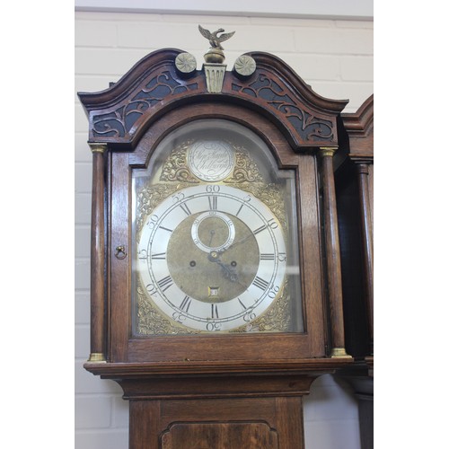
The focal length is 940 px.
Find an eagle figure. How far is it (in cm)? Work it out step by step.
Location: (215, 37)
Opposite edges: (199, 31), (231, 37)
Apparent size = sqrt((231 - 199)^2 + (37 - 31)^2) = 33 px
Real size: about 6.5 cm
Depth = focal length * real size / apparent size = 940 * 6.5 / 33 = 185.2 cm
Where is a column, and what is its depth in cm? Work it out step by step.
Location: (97, 255)
Opposite edges: (97, 144), (97, 361)
Apparent size = 361 - 144 = 217 px
Real size: about 42.0 cm
Depth = focal length * real size / apparent size = 940 * 42.0 / 217 = 181.9 cm
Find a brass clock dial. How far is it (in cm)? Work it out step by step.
Location: (213, 258)
Opposite edges: (143, 234), (283, 281)
Apparent size = sqrt((283 - 143)^2 + (281 - 234)^2) = 148 px
Real size: about 29.4 cm
Depth = focal length * real size / apparent size = 940 * 29.4 / 148 = 186.7 cm
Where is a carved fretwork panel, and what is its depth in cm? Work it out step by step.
Location: (142, 104)
Opposite edges: (90, 136), (200, 76)
Apparent size = sqrt((200 - 90)^2 + (136 - 76)^2) = 125 px
Real size: about 25.2 cm
Depth = focal length * real size / apparent size = 940 * 25.2 / 125 = 189.5 cm
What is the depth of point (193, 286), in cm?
185.6
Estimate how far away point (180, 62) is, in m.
1.886
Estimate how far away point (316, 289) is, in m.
1.859
